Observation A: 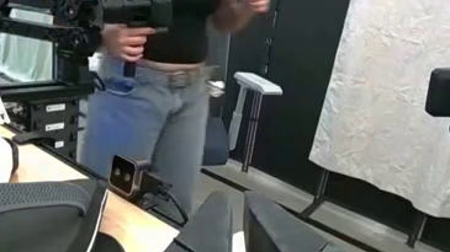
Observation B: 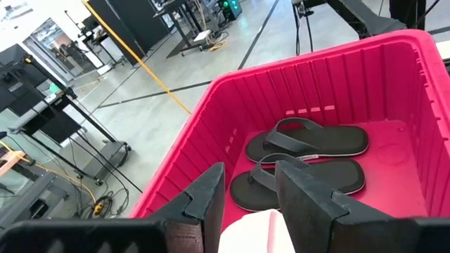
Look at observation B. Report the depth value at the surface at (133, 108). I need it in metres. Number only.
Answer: 3.58
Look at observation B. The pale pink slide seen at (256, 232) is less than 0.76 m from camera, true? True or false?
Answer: True
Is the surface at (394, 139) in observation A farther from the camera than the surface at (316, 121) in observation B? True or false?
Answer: True
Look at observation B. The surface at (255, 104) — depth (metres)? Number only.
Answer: 0.61
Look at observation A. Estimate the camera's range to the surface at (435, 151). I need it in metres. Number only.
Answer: 2.12
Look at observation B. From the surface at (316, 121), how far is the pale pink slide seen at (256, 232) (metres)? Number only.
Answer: 0.31
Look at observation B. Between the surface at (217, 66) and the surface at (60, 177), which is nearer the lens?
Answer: surface at (60, 177)
